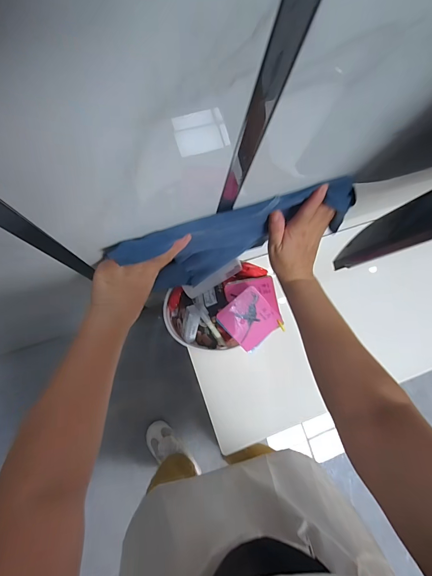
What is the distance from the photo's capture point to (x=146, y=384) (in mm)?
1171

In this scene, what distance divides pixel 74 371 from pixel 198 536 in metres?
0.478

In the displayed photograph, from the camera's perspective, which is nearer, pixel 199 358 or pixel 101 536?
pixel 199 358

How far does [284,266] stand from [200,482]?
1.674 ft

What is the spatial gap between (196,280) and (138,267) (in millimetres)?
144

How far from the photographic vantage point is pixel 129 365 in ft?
3.825

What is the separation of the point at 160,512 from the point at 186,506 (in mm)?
51

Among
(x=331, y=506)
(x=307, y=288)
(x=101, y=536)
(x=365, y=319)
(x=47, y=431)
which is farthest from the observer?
(x=365, y=319)

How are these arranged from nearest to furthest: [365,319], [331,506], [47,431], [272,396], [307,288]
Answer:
1. [47,431]
2. [307,288]
3. [331,506]
4. [272,396]
5. [365,319]

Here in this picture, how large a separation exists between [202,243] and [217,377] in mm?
393

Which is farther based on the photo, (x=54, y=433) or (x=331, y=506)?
(x=331, y=506)

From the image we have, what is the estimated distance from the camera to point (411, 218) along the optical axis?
0.426 meters

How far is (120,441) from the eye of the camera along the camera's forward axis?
109.9cm

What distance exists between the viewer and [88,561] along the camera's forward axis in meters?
0.935

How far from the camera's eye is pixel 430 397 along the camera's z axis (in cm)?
124.1

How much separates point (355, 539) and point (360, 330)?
171.7 cm

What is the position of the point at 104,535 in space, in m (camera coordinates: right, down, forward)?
(-0.344, 0.766, 0.978)

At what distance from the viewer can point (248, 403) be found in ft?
2.345

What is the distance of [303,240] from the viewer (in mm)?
437

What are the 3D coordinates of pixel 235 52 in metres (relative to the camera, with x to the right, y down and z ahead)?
(0.009, -0.109, 0.147)

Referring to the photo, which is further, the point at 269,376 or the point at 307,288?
the point at 269,376

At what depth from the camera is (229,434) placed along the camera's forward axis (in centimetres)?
70.2

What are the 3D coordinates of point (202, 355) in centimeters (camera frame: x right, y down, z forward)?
(-3.0, 15.5, 72.6)
